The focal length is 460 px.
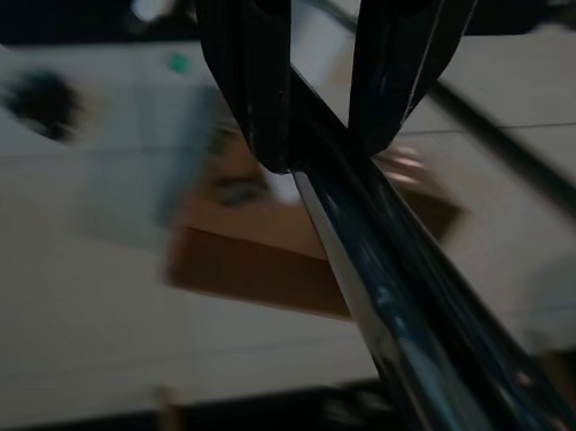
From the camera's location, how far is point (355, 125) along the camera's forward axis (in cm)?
9.4

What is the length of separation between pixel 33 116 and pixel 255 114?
2.062 ft

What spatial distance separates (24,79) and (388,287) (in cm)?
69.1

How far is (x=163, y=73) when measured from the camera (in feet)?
2.150

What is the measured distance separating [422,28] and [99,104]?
0.675 m

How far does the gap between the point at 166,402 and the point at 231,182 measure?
54.3cm

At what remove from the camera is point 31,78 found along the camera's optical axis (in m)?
0.619

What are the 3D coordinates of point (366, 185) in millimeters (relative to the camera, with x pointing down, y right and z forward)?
(-6, 15, 90)

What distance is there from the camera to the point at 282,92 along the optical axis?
0.079m

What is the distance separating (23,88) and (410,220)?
65.5 cm

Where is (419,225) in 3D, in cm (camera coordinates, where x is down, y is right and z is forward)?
(0.2, 2.4, 8.7)

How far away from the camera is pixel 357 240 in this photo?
0.085 m

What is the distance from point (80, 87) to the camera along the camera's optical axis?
64.1 cm

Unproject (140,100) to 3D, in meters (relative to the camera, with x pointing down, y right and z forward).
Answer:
(-0.171, -0.219, 0.669)

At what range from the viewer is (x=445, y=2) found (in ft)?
0.219

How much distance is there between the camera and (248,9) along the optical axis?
0.212 ft

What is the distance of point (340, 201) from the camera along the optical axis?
89 millimetres
